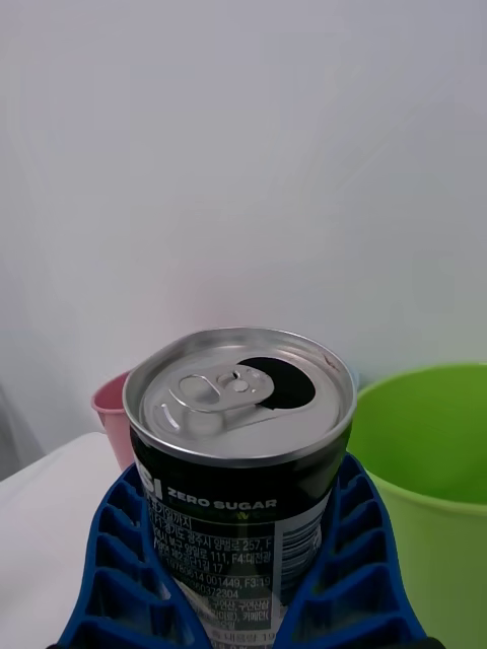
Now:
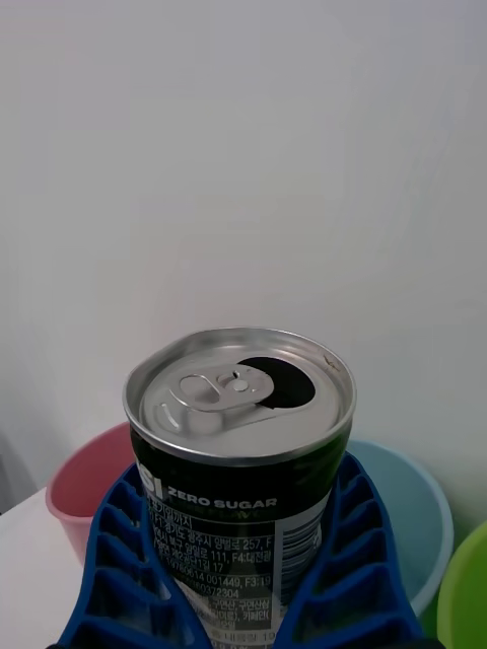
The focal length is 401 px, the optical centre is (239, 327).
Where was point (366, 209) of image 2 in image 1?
[311, 193]
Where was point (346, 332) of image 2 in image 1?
[302, 278]
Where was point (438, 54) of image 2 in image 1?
[346, 99]
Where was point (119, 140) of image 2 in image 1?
[141, 146]
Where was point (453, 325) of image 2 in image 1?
[365, 267]
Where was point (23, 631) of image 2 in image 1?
[59, 533]
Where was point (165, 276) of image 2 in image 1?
[175, 248]
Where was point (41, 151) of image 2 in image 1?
[76, 153]
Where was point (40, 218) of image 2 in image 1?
[71, 207]
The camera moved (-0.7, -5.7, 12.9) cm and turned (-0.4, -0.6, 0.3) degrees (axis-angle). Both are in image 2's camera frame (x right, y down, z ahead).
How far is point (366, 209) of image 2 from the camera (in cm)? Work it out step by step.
Match in image 1: (311, 193)
Lens distortion: small
Without the rotation = (311, 193) rotated by (0.4, 0.6, -0.3) degrees = (315, 189)
Parallax in x = 315 - 366 = -51 px
Pixels from centre = 315 - 239 = 76 px
Depth = (focal length * move right - pixels from centre * move ahead) / parallax = (401 * (-0.7) - 76 * 12.9) / (-51) = (-280.7 - 980.4) / (-51) = -1261.1 / (-51) = 24.7 cm
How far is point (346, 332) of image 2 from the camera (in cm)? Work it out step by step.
Match in image 1: (302, 278)
Lens distortion: small
Without the rotation = (302, 278) rotated by (0.4, 0.6, -0.3) degrees = (306, 275)
Parallax in y = 275 - 332 = -57 px
Pixels from centre = 275 - 327 = -52 px
Depth = (focal length * move down - pixels from centre * move ahead) / parallax = (401 * (-5.7) - (-52) * 12.9) / (-57) = (-2285.7 - (-670.8)) / (-57) = -1614.9 / (-57) = 28.3 cm
